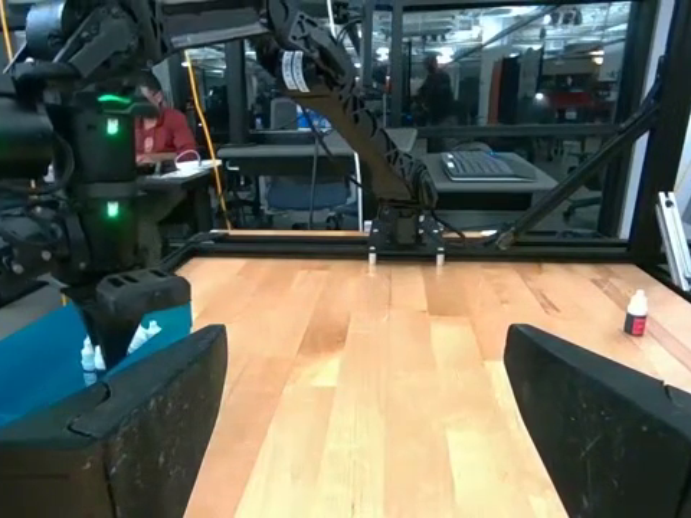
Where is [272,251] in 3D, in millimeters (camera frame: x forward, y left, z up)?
(789, 124, 13)

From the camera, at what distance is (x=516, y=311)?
1.881 feet

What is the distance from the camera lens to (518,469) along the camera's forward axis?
1.071 feet

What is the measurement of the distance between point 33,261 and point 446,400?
1.091 ft

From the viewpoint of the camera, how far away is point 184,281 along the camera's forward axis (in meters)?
0.317

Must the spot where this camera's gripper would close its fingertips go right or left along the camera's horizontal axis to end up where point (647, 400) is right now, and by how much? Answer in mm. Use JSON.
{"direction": "right", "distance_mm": 38}

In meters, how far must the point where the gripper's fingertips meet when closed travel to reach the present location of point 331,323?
0.440

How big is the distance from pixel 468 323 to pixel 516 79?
101.47 inches

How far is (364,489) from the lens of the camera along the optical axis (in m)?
0.308

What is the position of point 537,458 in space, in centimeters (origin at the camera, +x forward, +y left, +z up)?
(33.6, -13.8, -14.3)

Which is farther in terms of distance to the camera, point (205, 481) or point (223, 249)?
point (223, 249)

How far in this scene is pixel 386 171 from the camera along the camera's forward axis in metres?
0.660

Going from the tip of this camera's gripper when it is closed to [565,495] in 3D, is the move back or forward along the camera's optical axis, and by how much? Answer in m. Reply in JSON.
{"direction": "back", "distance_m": 0.024}

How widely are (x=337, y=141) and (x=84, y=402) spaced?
1175 millimetres

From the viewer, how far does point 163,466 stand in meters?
0.074

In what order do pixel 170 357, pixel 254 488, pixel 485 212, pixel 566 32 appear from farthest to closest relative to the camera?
pixel 566 32, pixel 485 212, pixel 254 488, pixel 170 357

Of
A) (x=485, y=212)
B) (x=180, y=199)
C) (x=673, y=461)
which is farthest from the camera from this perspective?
(x=180, y=199)

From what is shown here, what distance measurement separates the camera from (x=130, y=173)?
32.3 centimetres

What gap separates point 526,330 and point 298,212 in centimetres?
254.8

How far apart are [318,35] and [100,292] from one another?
33.1 centimetres

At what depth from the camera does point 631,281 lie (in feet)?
2.169

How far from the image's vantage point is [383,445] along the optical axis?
1.147 feet

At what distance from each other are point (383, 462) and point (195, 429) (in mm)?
276

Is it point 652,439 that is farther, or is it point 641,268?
point 641,268

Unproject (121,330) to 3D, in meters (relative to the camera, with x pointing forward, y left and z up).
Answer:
(0.350, 0.172, -0.055)

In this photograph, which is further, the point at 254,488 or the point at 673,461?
the point at 254,488

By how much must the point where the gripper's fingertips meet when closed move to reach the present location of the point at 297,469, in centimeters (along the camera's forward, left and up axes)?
(21.4, 4.0, -12.8)
